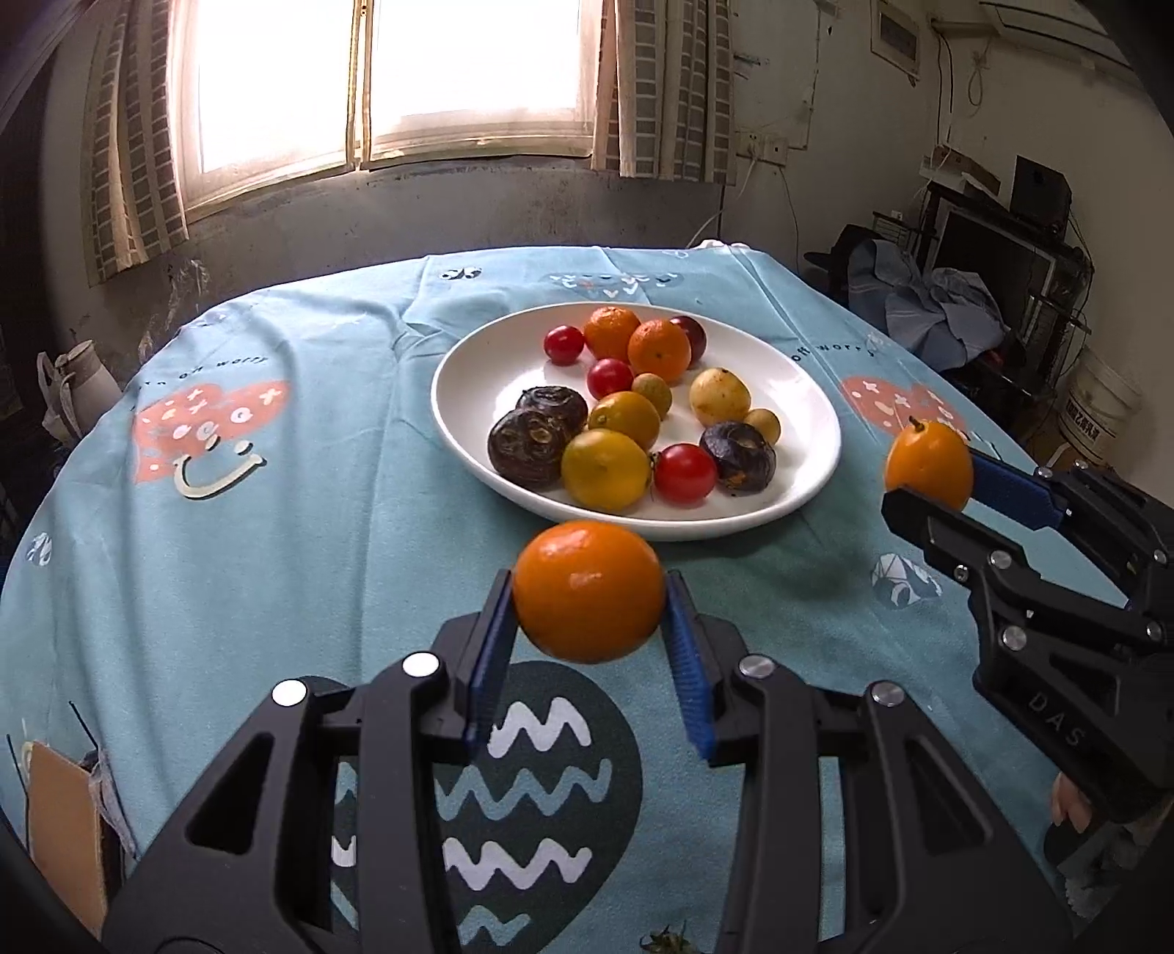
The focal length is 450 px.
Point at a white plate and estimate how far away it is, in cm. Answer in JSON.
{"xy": [491, 365], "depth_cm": 30.4}
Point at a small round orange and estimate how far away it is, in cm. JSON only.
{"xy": [588, 584], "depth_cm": 9.8}
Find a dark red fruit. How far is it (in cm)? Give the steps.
Pixel: (609, 376)
Edge pixels: (587, 383), (631, 369)
Apparent size = sqrt((631 - 587)^2 + (383 - 369)^2) = 46 px
Actual size ≈ 3.0 cm
Depth = focal length * actual size / apparent size = 450 * 3.0 / 46 = 29.3 cm
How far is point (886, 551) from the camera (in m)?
0.21
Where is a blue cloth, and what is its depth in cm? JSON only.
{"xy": [572, 800], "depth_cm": 12.4}
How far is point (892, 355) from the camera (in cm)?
40.9
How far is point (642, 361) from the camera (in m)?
0.30
